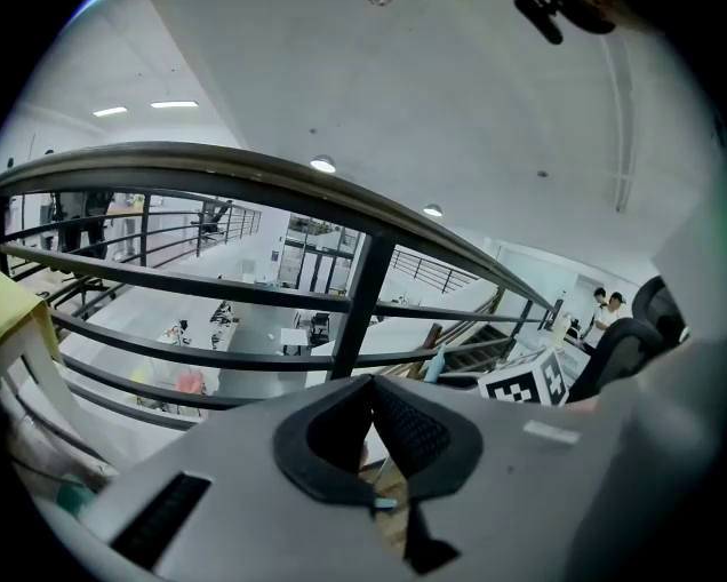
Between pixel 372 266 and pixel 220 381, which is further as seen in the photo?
pixel 220 381

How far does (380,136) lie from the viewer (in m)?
2.893

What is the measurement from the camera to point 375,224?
31.7 cm

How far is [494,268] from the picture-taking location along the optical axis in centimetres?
53.4

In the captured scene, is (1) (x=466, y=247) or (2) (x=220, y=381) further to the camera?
(2) (x=220, y=381)

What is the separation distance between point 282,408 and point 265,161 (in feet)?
0.997

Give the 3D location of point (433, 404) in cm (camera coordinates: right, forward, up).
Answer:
(3.0, 6.4, -4.9)

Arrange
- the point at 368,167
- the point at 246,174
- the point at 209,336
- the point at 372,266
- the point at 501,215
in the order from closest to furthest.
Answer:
1. the point at 246,174
2. the point at 372,266
3. the point at 209,336
4. the point at 501,215
5. the point at 368,167

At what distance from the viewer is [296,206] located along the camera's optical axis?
10.00 inches

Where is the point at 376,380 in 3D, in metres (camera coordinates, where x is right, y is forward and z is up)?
(0.008, 0.097, -0.054)

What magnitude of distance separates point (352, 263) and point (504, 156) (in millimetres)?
6094

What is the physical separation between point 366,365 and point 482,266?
492 mm

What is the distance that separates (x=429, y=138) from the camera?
100.98 inches

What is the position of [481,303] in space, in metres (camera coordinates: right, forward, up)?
(2.589, 3.339, -0.281)

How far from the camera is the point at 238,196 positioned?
0.697 ft

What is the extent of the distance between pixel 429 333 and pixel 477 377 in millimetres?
2945

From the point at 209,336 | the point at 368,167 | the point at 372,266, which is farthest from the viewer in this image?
the point at 368,167

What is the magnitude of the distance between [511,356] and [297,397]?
1.081 m

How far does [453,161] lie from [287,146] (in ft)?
13.327

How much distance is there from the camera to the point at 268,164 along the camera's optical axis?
20.4cm

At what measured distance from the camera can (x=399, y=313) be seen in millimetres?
443

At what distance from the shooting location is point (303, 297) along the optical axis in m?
0.327

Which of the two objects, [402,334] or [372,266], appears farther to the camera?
[402,334]
